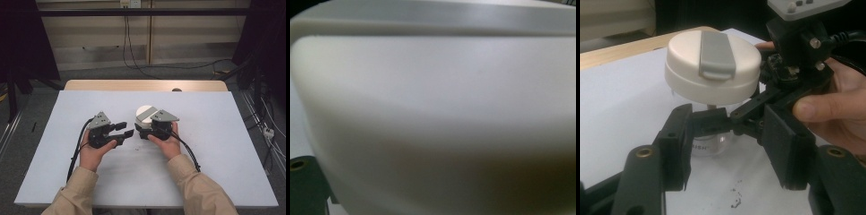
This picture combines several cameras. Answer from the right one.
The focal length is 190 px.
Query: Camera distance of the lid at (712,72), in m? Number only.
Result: 0.134
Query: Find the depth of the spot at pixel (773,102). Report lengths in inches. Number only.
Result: 6.4
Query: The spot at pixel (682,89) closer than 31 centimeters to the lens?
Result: yes
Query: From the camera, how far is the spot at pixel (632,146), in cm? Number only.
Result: 20.8
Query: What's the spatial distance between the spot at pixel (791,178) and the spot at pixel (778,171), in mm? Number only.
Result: 8
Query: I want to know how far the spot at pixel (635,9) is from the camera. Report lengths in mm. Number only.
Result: 1452
